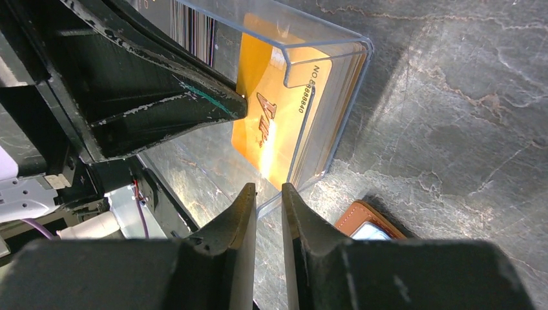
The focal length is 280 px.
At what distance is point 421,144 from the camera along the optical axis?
0.439 feet

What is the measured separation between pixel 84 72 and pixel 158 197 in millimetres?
407

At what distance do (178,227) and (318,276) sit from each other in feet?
1.492

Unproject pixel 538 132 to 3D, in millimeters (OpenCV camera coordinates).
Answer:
(98, -9, 102)

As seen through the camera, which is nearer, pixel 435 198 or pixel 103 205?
pixel 435 198

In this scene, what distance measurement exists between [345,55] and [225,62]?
12.6 centimetres

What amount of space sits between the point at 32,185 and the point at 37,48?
0.407 metres

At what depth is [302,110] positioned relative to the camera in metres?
0.132

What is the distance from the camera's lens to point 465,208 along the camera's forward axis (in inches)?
5.06

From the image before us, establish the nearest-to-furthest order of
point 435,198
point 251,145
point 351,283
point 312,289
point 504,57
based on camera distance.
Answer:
point 351,283 → point 312,289 → point 504,57 → point 435,198 → point 251,145

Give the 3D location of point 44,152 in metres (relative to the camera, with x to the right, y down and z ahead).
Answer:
(-0.097, -0.001, 0.118)

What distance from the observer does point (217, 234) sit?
81 millimetres

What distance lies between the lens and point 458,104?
4.61 inches

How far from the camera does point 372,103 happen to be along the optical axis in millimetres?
145

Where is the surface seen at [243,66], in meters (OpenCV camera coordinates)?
(-0.016, -0.049, 0.152)

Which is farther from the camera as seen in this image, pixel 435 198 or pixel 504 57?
pixel 435 198

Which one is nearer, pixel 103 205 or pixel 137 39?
pixel 137 39

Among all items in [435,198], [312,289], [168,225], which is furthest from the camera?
[168,225]

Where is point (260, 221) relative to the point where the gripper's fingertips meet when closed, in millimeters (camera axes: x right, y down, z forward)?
(-11, 45, 119)

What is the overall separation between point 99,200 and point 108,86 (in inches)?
17.25

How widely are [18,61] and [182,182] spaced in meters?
0.309

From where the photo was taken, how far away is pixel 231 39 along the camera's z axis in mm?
211

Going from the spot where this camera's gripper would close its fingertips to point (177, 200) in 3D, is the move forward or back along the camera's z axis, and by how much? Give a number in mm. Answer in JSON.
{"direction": "forward", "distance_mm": 296}

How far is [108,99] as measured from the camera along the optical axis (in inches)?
5.16

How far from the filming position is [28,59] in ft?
0.310

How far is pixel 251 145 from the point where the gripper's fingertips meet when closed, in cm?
3.4

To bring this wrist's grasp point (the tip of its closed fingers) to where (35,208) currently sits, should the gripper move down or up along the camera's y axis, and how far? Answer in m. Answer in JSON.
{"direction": "down", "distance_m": 0.060}
